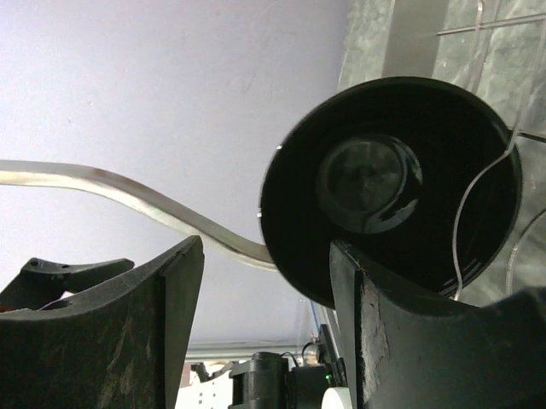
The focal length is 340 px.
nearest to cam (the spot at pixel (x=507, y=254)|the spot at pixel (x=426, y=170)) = the spot at pixel (x=426, y=170)
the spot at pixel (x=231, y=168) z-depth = 0.636 m
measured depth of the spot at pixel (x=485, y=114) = 0.129 m
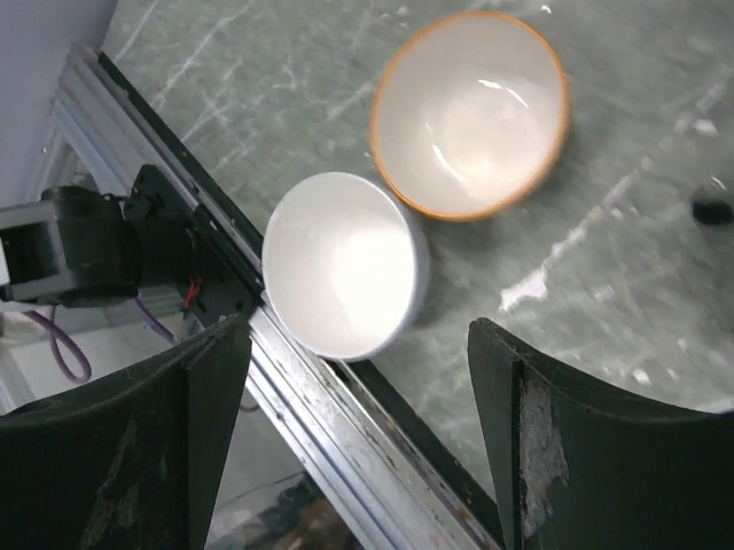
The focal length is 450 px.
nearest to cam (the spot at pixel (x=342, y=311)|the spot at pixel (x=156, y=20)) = the spot at pixel (x=342, y=311)
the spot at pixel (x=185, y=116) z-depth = 0.438 m
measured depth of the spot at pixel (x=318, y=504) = 0.420 m
